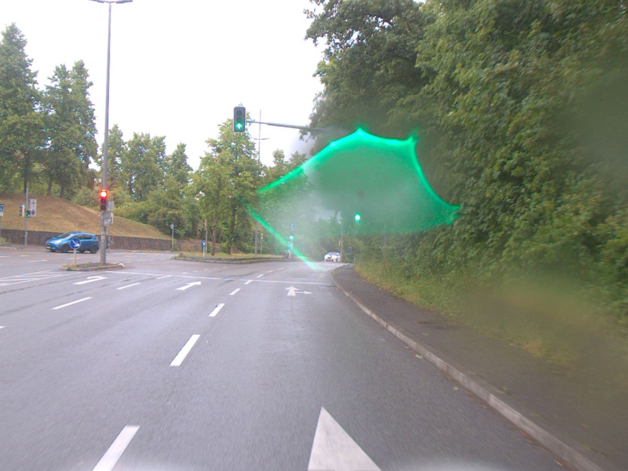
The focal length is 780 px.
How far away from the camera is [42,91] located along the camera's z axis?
243 feet

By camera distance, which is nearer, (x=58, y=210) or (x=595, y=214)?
(x=595, y=214)

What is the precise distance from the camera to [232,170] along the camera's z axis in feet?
184

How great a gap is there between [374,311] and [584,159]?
6326 mm

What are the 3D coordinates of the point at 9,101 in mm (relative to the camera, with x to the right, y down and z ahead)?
(-28485, -11932, 71604)

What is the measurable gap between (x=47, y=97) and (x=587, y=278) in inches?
2902

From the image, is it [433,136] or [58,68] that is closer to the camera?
[433,136]

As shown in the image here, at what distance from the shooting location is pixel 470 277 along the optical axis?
1709cm

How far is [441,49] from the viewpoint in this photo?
15451 millimetres

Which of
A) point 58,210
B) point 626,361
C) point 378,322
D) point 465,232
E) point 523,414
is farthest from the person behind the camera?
point 58,210

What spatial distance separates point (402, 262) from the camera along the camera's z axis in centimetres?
2660

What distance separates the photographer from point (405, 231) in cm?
2856

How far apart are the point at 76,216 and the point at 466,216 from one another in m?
63.2

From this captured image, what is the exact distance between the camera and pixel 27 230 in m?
57.7

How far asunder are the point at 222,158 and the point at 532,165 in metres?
43.4

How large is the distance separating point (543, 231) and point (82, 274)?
742 inches

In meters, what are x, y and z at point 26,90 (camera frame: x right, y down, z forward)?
(-27.22, -13.11, 72.50)

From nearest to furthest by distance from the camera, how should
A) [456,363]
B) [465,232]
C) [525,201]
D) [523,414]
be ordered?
1. [523,414]
2. [456,363]
3. [525,201]
4. [465,232]

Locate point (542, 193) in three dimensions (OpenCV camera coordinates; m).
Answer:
(3.58, -0.62, 12.33)

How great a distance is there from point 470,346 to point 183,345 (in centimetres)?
407

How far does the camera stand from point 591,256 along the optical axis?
10.8 meters

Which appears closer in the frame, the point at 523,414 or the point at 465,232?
the point at 523,414

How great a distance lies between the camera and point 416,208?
2281 cm
